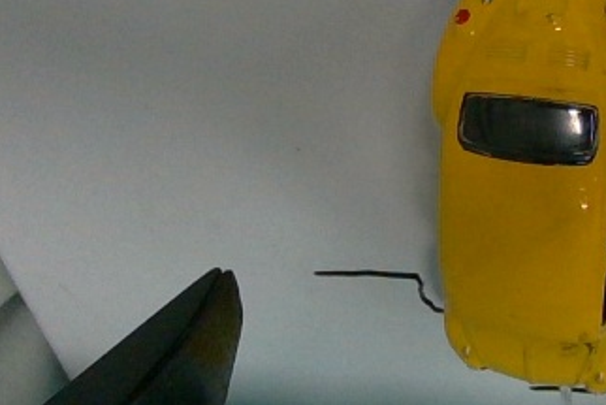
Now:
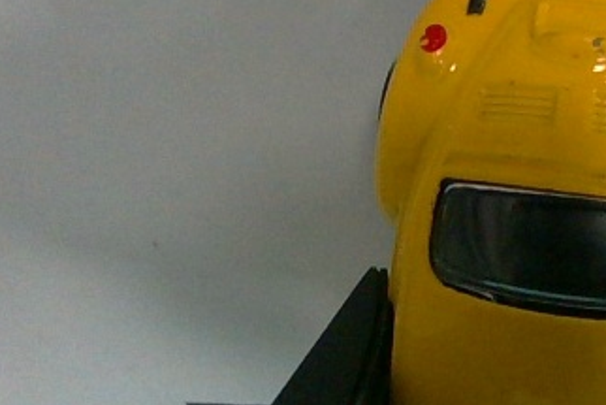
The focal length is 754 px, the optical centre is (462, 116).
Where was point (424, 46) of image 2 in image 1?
[457, 20]
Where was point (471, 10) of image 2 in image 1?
[483, 0]
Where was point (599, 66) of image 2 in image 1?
[550, 29]
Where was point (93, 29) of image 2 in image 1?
[254, 24]
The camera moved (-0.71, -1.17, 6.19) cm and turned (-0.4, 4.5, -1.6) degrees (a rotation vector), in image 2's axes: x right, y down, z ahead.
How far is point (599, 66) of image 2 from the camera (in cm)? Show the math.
In image 1: (550, 29)
Lens distortion: small
Corrected for the turn = (550, 29) rotated by (0.4, -4.5, 1.6) degrees = (493, 26)
Shift in x = 493 − 599 = -106 px
Pixels from centre = 493 − 462 = 31 px
Depth = (focal length × move right − pixels from centre × move ahead) ÷ shift = (754 × (-0.71) − 31 × 6.19) ÷ (-106) = (-535.34 − 191.89) ÷ (-106) = -727.23 ÷ (-106) = 6.9 cm
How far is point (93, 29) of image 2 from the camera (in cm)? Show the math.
In image 1: (254, 24)
Lens distortion: small
Corrected for the turn = (254, 24) rotated by (0.4, -4.5, 1.6) degrees = (191, 9)
Shift in x = 191 − 93 = 98 px
Pixels from centre = 191 − 462 = -271 px
Depth = (focal length × move right − pixels from centre × move ahead) ÷ shift = (754 × (-0.71) − (-271) × 6.19) ÷ 98 = (-535.34 − (-1677.49)) ÷ 98 = 1142.15 ÷ 98 = 11.7 cm
